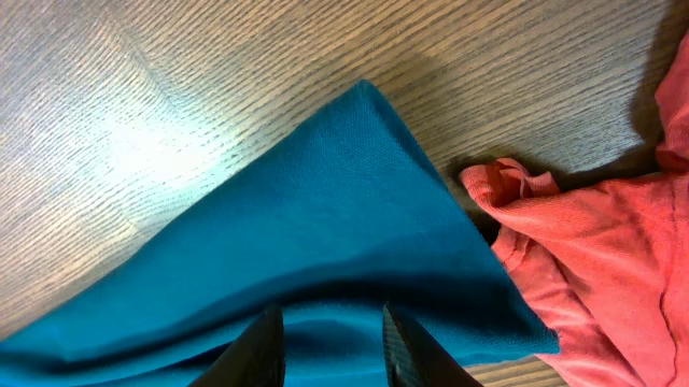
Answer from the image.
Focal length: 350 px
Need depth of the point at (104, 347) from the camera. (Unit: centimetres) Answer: around 24.2cm
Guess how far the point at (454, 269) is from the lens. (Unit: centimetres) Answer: around 15.3cm
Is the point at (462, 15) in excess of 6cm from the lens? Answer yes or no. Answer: yes
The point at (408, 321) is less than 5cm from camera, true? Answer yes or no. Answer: no
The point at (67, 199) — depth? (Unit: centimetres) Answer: around 21.6cm
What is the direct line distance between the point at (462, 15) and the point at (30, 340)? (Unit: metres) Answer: around 0.365m
